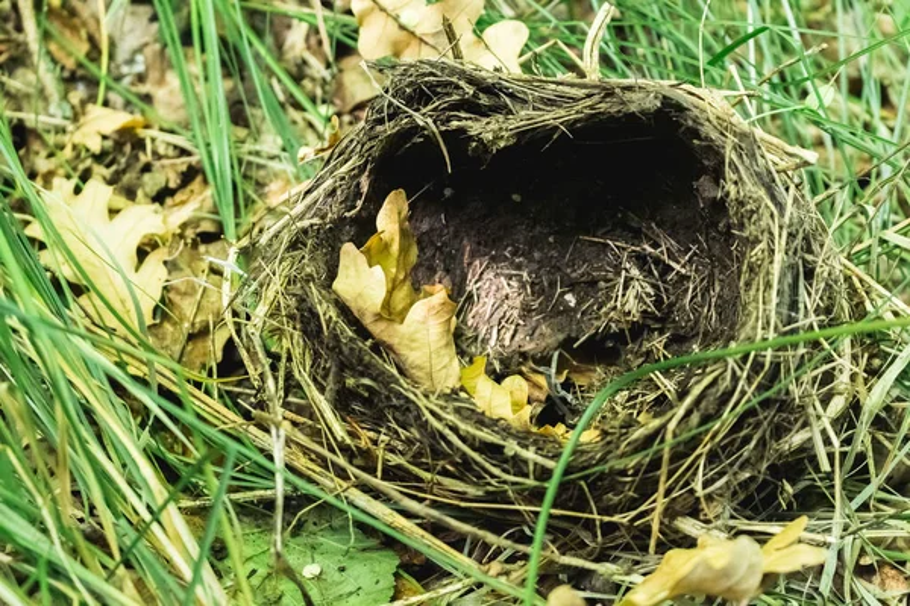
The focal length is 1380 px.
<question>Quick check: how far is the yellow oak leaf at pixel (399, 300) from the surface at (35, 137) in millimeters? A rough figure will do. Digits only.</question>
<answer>142</answer>
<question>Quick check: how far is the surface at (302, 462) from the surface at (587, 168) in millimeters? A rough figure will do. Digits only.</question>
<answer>121</answer>
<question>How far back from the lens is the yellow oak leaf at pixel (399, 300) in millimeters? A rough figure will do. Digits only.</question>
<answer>371</answer>
